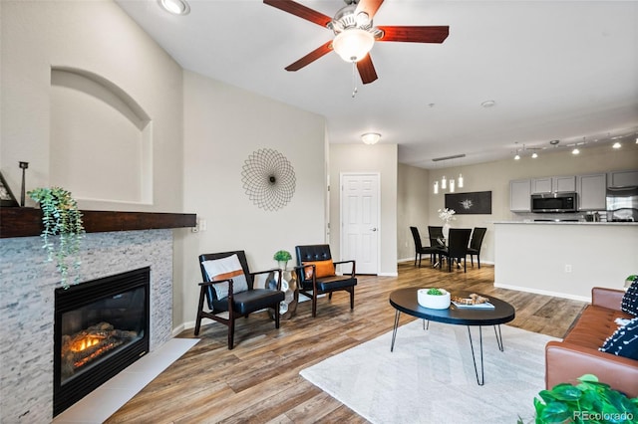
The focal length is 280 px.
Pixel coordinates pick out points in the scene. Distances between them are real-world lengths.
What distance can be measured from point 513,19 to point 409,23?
81 centimetres

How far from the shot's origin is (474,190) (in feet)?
25.5

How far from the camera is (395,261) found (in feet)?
18.9

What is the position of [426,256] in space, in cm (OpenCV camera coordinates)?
(333, 138, 855)

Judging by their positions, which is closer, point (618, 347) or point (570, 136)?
point (618, 347)

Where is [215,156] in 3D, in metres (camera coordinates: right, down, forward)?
(-1.20, -0.64, 3.19)

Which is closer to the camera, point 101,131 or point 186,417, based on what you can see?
point 186,417

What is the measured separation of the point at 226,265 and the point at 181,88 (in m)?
1.95

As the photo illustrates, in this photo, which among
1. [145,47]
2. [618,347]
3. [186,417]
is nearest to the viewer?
[618,347]

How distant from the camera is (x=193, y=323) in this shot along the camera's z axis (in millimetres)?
2990

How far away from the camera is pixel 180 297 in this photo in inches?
114

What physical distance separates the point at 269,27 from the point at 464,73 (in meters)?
2.11

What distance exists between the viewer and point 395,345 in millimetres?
2574

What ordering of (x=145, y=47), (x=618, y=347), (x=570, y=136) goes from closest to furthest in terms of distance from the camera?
(x=618, y=347), (x=145, y=47), (x=570, y=136)

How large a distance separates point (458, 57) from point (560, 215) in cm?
575

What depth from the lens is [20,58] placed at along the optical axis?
1414 millimetres

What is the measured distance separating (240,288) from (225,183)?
123 centimetres

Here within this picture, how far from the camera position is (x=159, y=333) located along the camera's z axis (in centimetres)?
250

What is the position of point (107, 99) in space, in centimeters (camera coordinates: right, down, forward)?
(-163, -87, 212)

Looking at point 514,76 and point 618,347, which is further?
point 514,76

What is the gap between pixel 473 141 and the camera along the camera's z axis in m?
5.62

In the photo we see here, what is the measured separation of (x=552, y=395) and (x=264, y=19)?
2.82 metres

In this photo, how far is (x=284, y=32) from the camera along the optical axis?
237cm
